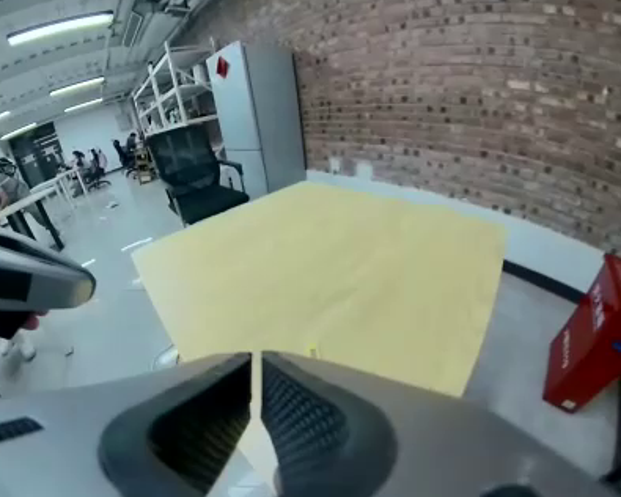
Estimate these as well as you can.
- Which is the more distant of the spot at pixel 104,305 and the spot at pixel 146,176?
- I think the spot at pixel 146,176.
- Depth to the spot at pixel 268,85, please. (in feet)
- 5.1ft, roughly.
- I'd like to know the distance between the spot at pixel 247,337 and the spot at pixel 104,305. (in feet)
- It comes to 5.4ft.
